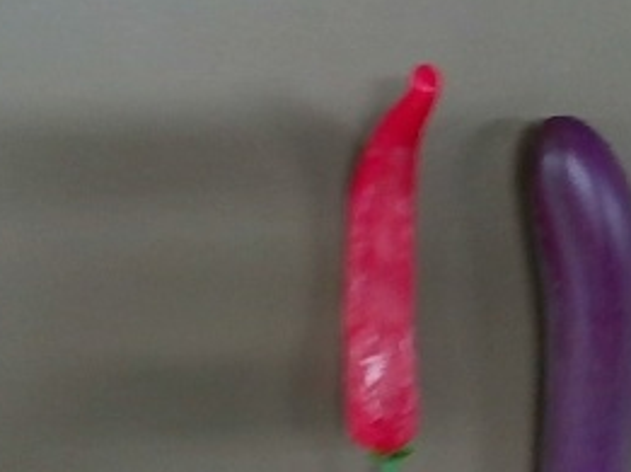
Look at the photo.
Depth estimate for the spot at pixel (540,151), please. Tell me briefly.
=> Depth: 14.3 inches.
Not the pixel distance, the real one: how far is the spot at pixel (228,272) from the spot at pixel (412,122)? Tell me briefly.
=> Roughly 3.6 inches in a straight line.
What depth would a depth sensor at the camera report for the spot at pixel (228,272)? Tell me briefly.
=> Depth: 14.6 inches.
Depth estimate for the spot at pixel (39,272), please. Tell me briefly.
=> Approximately 14.0 inches.
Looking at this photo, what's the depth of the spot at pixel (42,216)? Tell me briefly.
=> 13.8 inches, roughly.
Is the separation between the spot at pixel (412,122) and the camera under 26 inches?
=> yes
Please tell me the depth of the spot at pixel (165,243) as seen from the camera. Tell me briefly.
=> Roughly 14.3 inches.
